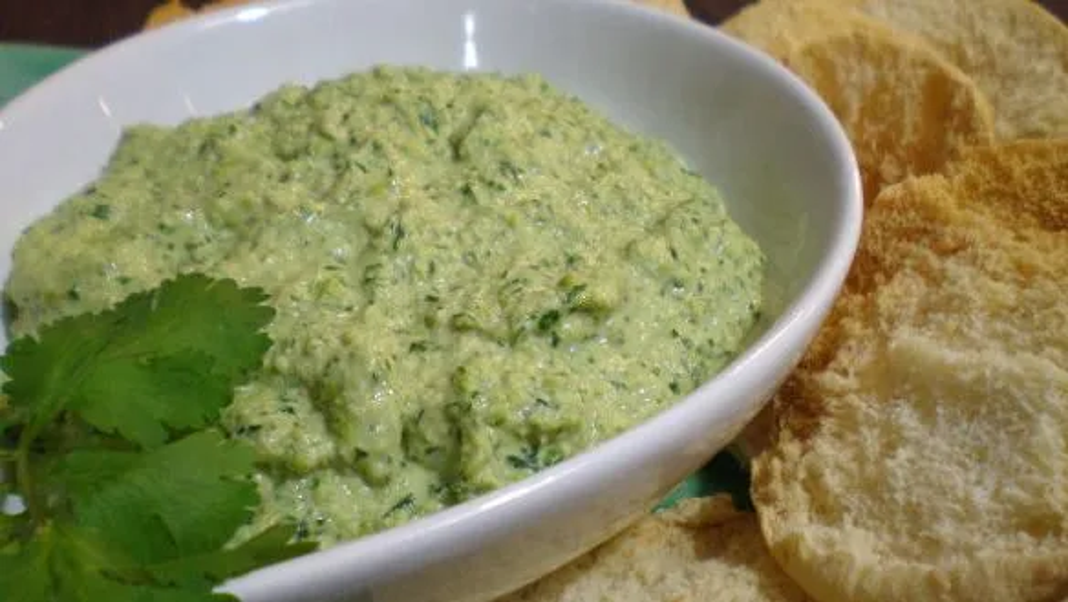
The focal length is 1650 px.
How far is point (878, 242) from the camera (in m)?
0.32
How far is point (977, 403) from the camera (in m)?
0.29
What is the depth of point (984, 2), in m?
0.37
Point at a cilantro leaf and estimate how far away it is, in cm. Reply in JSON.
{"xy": [161, 494], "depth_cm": 23.6}
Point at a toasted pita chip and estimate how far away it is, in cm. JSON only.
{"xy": [673, 562], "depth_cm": 29.0}
